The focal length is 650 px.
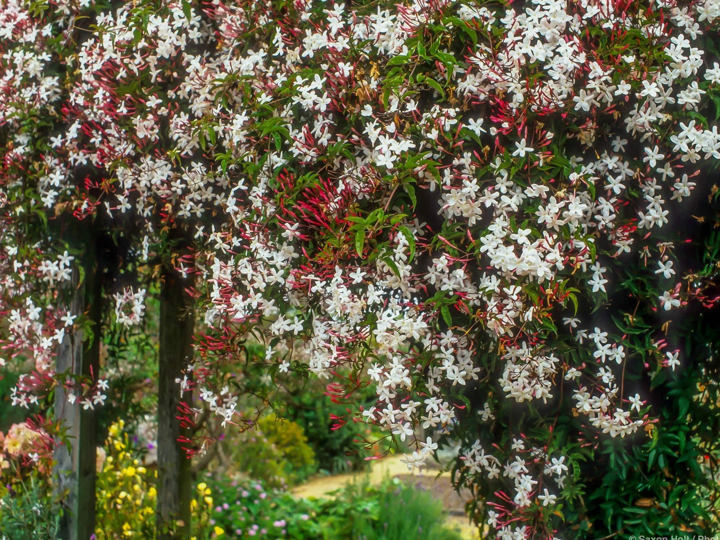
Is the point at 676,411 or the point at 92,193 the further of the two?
the point at 92,193

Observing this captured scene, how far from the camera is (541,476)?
1.80m

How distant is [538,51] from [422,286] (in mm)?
650

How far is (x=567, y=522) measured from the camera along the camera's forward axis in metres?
1.98

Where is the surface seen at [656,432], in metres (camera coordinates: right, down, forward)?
(0.78, 0.43, 1.68)

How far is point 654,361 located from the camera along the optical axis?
1902mm

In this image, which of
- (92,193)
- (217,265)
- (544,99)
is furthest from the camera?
(92,193)

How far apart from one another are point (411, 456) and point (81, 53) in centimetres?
169

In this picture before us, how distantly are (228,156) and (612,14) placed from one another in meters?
1.08

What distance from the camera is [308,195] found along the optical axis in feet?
5.82

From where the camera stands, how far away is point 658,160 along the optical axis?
164 cm

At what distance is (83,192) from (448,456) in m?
7.03

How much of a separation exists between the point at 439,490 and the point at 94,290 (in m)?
5.13

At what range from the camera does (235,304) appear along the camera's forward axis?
6.02 feet

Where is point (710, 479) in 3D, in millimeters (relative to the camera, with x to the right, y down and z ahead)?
(1342, 800, 2458)

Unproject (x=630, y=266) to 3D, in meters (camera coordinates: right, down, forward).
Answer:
(0.77, -0.01, 1.83)

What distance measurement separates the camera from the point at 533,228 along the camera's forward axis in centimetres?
156

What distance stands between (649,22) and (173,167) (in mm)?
1491

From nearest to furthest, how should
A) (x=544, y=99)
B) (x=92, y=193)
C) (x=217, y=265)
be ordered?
(x=544, y=99) < (x=217, y=265) < (x=92, y=193)

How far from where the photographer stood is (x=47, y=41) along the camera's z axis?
2.28 metres

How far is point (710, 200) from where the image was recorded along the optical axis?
174 centimetres

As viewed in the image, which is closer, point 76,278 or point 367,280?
point 367,280
